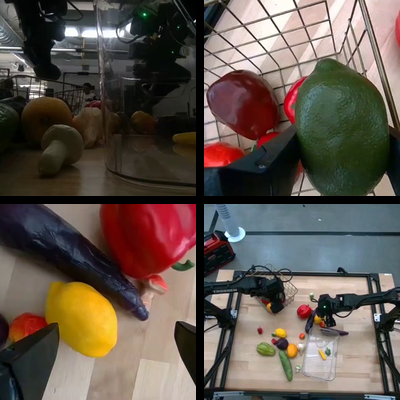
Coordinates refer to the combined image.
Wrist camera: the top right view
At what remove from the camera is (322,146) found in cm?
8.0

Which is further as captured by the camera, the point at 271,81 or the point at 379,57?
the point at 271,81

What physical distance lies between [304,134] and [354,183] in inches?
1.25

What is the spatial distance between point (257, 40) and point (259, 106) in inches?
2.91

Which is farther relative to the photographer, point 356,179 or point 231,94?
point 231,94

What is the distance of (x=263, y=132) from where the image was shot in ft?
0.743

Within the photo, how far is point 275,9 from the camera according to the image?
28.0 cm

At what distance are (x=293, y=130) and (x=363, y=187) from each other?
4.3 cm

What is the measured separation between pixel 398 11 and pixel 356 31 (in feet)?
0.209

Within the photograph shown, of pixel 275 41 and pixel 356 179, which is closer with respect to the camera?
pixel 356 179

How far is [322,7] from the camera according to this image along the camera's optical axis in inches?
10.39

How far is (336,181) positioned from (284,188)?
2.3 centimetres

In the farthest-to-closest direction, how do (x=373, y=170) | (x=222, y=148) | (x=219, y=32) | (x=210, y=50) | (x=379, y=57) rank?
(x=210, y=50), (x=222, y=148), (x=219, y=32), (x=379, y=57), (x=373, y=170)

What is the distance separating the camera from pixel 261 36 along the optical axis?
28.2 cm

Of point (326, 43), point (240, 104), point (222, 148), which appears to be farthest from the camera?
point (326, 43)

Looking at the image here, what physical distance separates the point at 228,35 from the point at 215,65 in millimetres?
51

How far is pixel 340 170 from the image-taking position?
0.259ft

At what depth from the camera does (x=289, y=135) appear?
86mm

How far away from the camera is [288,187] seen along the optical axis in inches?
3.11

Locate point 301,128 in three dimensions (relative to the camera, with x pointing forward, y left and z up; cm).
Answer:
(8.6, 0.0, -1.5)

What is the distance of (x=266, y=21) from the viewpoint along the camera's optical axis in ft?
0.925

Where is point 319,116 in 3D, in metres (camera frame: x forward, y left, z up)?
(0.081, -0.008, -0.008)

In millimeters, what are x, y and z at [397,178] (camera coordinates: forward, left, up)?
(78, -44, -38)
